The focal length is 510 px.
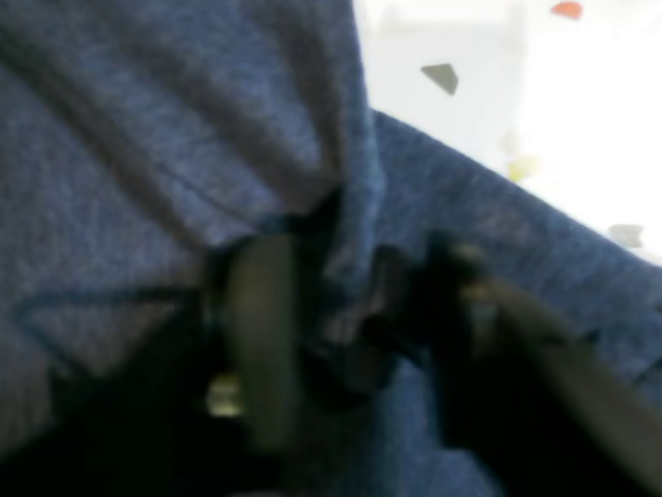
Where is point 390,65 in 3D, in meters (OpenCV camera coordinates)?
(0.015, -0.047, 0.134)

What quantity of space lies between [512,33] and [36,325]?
13.3 cm

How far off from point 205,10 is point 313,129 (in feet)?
0.106

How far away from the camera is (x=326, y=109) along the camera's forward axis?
0.110 m

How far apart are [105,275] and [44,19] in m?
0.052

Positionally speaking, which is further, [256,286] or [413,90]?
[413,90]

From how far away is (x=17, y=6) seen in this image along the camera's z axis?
0.106 metres

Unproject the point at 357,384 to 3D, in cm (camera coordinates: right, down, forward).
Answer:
(0.6, 3.0, 11.1)

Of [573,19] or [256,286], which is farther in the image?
[573,19]

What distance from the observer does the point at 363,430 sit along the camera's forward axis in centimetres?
11.1

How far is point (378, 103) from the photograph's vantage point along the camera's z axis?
13.4 cm

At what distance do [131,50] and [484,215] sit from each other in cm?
8.2

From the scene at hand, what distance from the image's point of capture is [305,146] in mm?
110

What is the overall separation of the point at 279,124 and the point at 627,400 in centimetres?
8.1

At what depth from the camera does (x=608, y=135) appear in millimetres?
135

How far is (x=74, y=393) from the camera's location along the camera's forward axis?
0.359 ft

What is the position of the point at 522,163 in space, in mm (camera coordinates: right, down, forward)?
(51, -22, 135)

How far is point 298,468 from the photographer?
0.112m

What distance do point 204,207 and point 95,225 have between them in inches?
0.91

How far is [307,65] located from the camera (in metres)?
0.111
